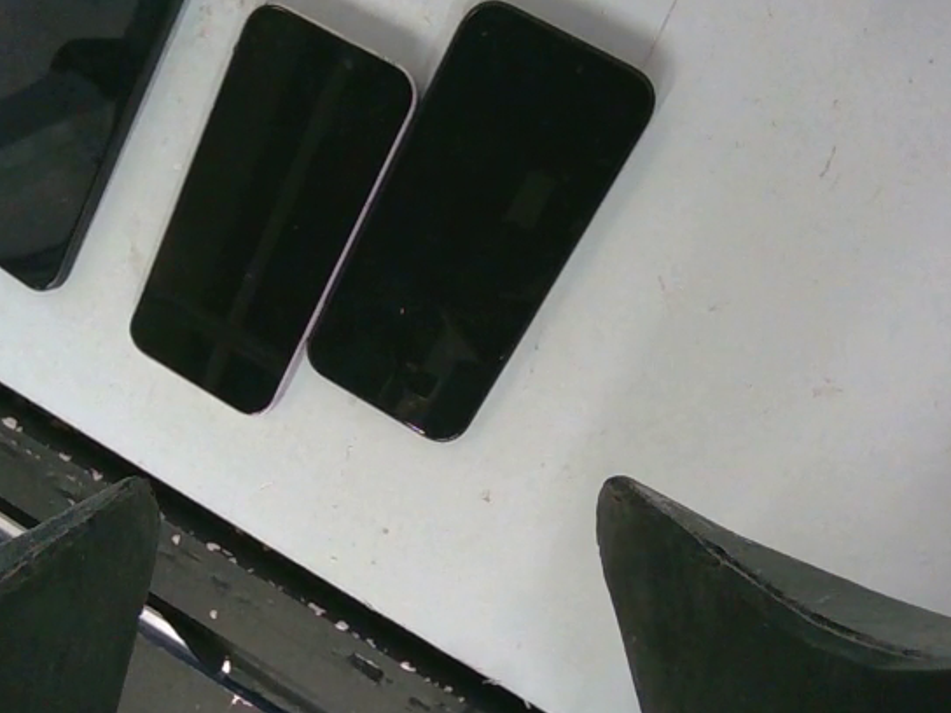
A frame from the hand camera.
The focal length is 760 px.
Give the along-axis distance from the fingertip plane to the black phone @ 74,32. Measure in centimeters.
21.4
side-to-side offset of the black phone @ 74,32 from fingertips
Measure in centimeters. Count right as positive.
-11.7
